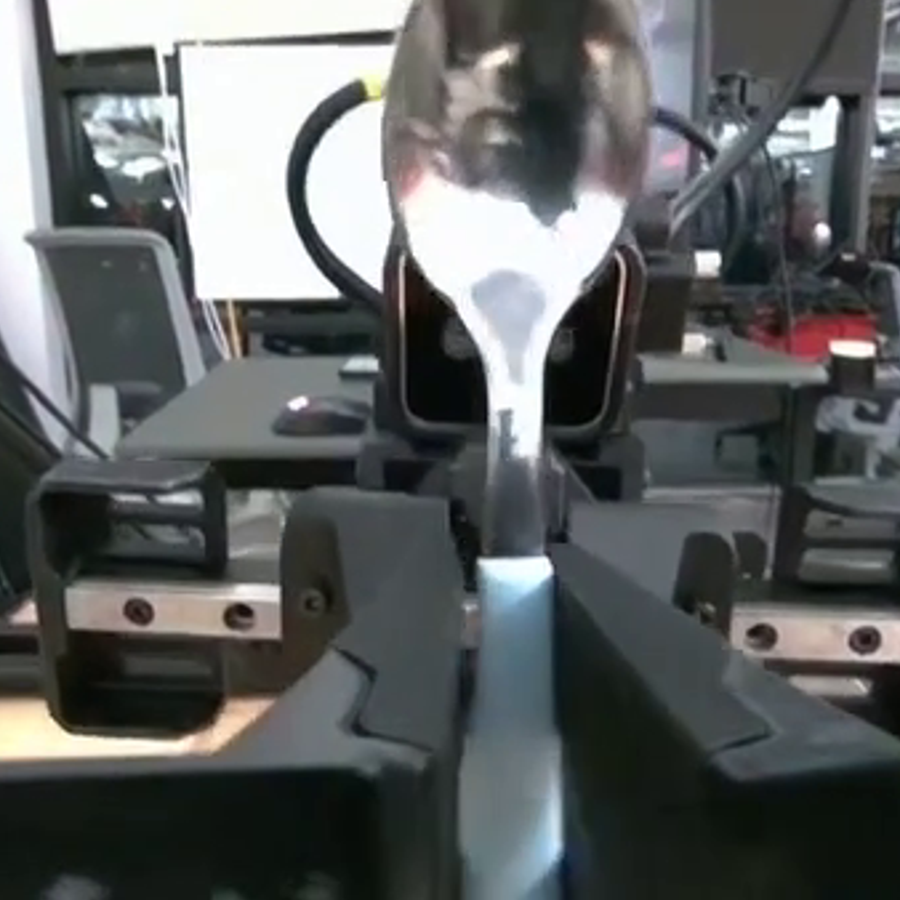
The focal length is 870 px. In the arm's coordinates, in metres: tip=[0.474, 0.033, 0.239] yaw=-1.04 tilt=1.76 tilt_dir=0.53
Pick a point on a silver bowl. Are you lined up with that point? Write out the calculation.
Silver bowl: at (520, 81)
Spot straight below the gripper: (524, 570)
Error right in the image ≈ -0.002 m
Error up in the image ≈ 0.005 m
Image right, in the arm's axes = (cos(yaw), sin(yaw)) = (cos(-1.04), sin(-1.04)) = (0.506, -0.862)
Image up, in the arm's axes = (-sin(yaw), cos(yaw)) = (0.862, 0.506)
Move = error right · image right + error up · image up = -0.002 · (0.506, -0.862) + 0.005 · (0.862, 0.506) = (0.003, 0.004) m
New position = tip + move = (0.474, 0.033) + (0.003, 0.004) = (0.477, 0.037) m
Distance to move = √(0.003² + 0.004²) = 0.005 m
Lined up (within 0.02 m)? 0.005 < 0.02, so yes
